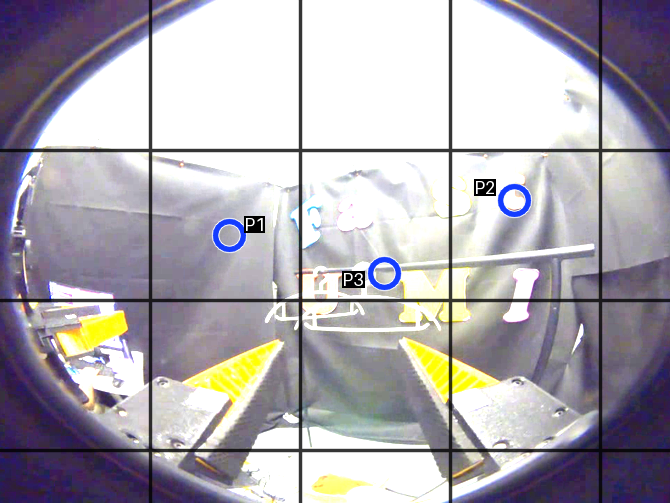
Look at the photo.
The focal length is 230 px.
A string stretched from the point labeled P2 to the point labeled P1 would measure 1571 millimeters.
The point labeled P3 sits 1043 millimeters from the camera.
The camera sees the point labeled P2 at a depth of 779 millimeters.
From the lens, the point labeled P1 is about 1262 millimeters away.
